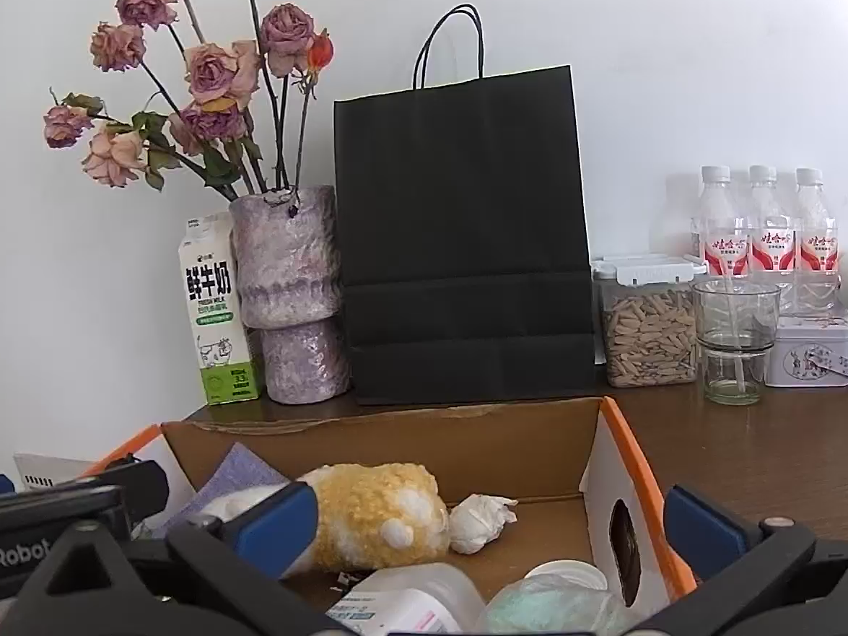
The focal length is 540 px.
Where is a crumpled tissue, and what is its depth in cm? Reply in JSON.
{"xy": [483, 520], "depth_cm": 30.0}
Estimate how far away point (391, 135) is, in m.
0.513
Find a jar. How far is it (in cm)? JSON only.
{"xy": [649, 324], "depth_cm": 52.4}
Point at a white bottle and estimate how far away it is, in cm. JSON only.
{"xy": [406, 606], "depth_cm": 17.9}
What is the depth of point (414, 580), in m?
0.196
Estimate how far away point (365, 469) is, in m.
0.263
